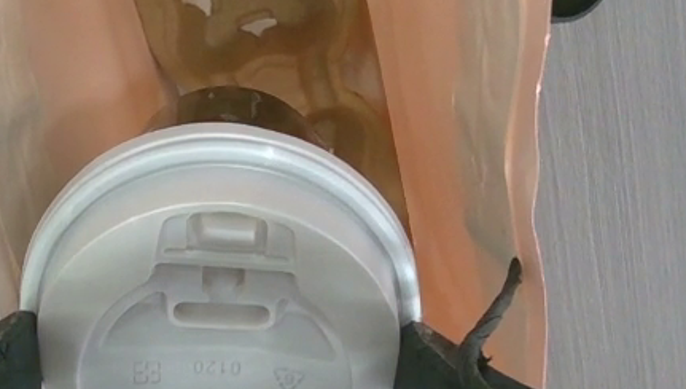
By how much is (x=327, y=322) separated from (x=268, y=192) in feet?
0.092

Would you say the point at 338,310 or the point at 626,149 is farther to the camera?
the point at 626,149

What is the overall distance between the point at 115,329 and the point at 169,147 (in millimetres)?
37

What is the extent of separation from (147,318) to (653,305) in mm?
641

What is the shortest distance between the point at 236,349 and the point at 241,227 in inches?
1.04

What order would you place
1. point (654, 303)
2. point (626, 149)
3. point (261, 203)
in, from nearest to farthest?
point (261, 203), point (626, 149), point (654, 303)

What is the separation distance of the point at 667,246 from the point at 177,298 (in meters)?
0.635

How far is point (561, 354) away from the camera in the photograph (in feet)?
2.030

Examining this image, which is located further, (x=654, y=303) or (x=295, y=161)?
(x=654, y=303)

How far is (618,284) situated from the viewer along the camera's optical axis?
643 millimetres

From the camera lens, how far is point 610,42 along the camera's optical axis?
582mm

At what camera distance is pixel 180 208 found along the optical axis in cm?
11.9

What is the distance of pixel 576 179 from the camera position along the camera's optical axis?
0.589m

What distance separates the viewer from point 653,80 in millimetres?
620

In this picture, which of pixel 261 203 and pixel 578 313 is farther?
pixel 578 313

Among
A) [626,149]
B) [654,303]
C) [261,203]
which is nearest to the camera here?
[261,203]

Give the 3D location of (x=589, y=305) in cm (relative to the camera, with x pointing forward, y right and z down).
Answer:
(62.6, 20.8, 9.6)

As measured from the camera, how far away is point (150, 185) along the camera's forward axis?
0.406 feet

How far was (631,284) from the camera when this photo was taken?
65.3cm

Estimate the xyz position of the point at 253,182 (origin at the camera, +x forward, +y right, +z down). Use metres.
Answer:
(0.126, -0.017, -0.002)

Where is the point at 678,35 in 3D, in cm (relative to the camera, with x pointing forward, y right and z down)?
(62.8, 27.3, -12.9)

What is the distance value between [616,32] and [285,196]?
52.3 centimetres

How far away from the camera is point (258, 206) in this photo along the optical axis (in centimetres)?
12.2
